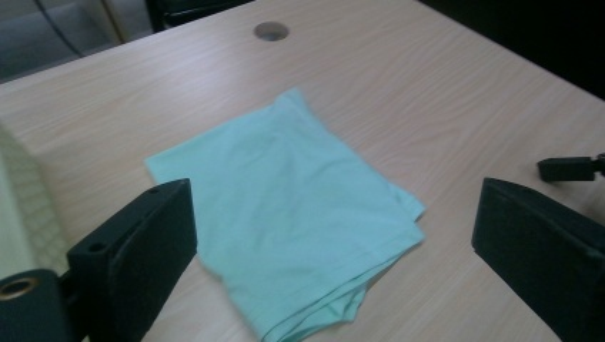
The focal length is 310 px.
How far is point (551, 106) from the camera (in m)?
0.37
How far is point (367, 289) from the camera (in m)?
0.24
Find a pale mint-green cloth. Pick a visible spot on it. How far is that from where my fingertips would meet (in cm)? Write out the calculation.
Where the fingertips would meet: at (329, 191), depth ≈ 11.4 cm
Pale mint-green cloth: at (306, 218), depth ≈ 26.2 cm
Ahead = object depth - fingertip depth = 26.2 - 11.4 = 14.8 cm
Right of the fingertips ≈ -0.7 cm
Down from the fingertips ≈ 3.3 cm
Distance = √(ahead² + right² + down²) = √(14.8² + (-0.7)² + 3.3²) = 15.2 cm
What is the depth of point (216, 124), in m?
0.33
